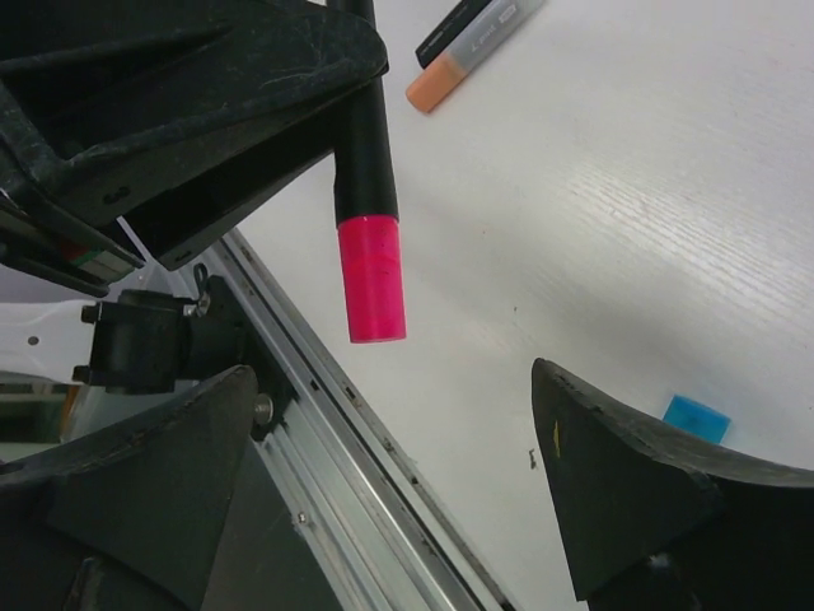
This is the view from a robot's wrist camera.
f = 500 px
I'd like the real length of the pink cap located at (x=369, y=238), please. 30 mm.
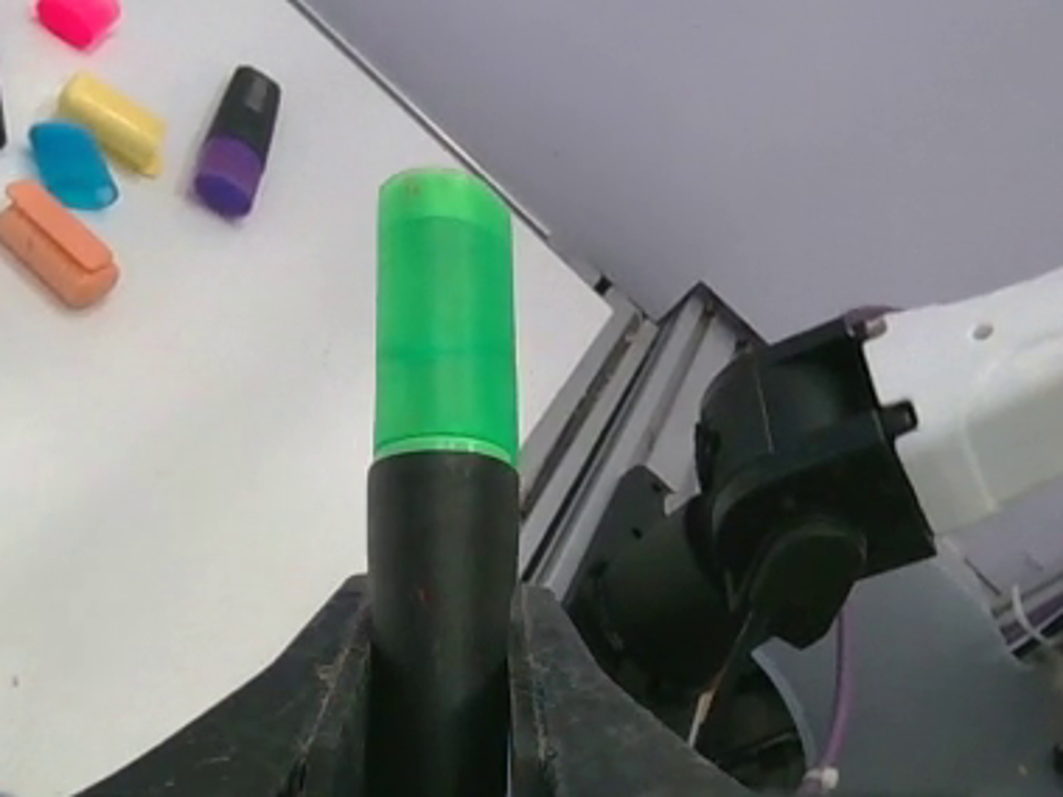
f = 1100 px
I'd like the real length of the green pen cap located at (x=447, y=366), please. 32 mm.
